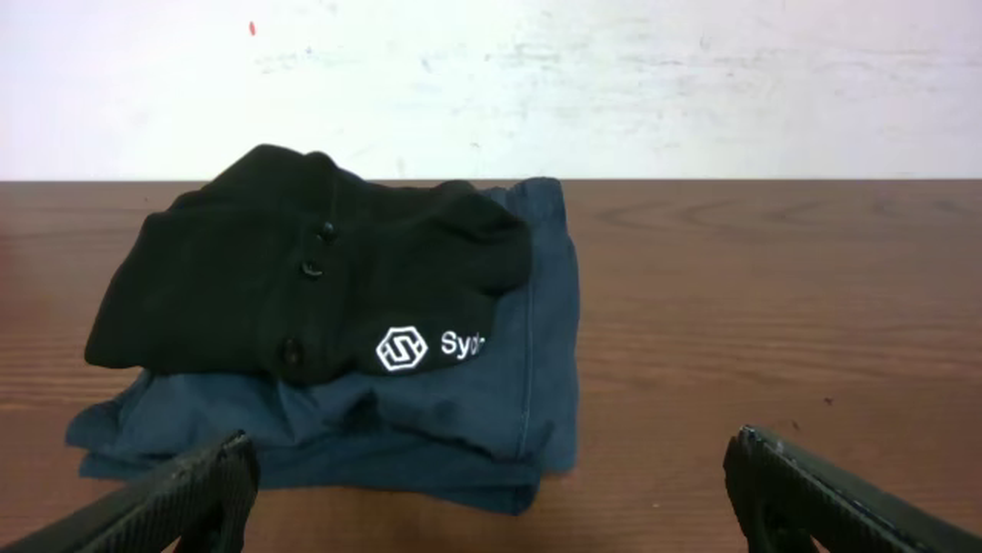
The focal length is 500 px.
To be level with the white logo at (401, 351), the gripper must still advance 13 centimeters.
Relative to the end effector, the white logo at (401, 351) falls on the left.
